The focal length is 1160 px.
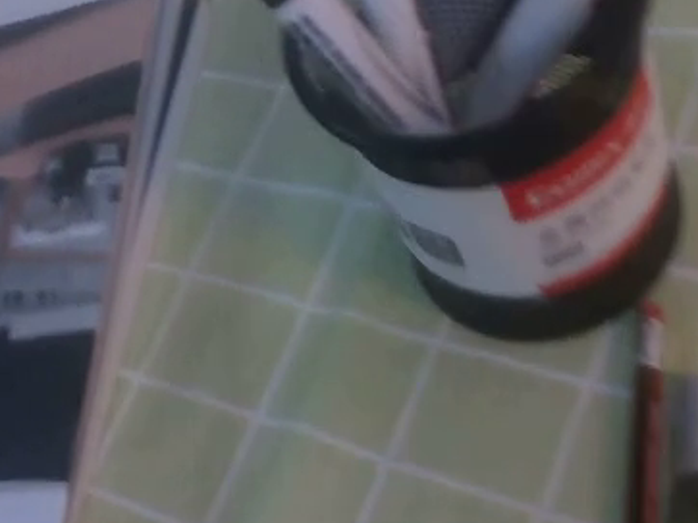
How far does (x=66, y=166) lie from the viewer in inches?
16.72

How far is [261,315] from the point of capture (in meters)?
0.383

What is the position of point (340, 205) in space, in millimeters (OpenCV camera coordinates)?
(-3, -19, 395)

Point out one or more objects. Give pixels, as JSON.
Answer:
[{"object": "black mesh pen holder", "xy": [536, 201]}]

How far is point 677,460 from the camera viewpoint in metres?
0.309

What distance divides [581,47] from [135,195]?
0.190m

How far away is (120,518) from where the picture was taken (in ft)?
1.180

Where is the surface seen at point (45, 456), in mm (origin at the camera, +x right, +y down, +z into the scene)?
(-98, 63, 368)

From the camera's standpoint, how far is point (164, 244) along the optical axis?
1.354 ft

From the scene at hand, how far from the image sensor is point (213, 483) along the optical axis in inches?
13.97

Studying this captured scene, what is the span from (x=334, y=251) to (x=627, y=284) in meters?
0.100

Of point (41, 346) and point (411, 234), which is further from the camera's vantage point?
point (41, 346)

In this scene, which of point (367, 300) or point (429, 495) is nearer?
point (429, 495)

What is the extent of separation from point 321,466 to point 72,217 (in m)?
0.136

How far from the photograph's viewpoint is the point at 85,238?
16.00 inches

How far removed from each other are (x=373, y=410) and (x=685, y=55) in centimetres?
15.1

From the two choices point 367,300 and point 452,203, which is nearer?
point 452,203

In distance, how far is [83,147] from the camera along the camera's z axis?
42.5cm
